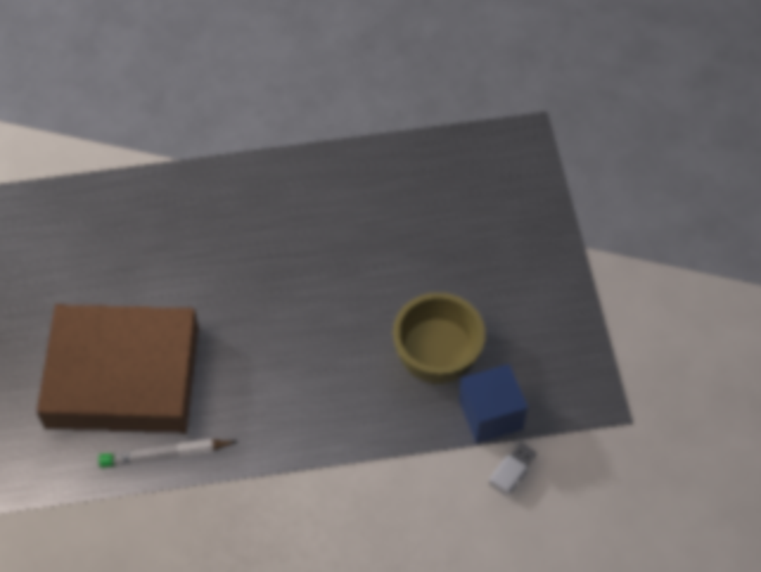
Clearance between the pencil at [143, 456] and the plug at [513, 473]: 15 centimeters
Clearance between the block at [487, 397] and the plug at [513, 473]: 1 centimeter
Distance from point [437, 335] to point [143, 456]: 20 centimeters
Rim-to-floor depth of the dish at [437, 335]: 2 centimeters
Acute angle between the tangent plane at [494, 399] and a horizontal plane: 0 degrees
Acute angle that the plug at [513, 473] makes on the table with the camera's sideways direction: 53 degrees
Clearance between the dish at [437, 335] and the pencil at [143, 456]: 11 centimeters
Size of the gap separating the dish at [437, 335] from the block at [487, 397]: 1 centimeter
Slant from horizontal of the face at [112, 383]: 0 degrees
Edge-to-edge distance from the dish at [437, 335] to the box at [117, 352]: 12 centimeters
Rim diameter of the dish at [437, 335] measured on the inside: 5 centimeters
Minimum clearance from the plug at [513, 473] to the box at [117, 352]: 19 centimeters
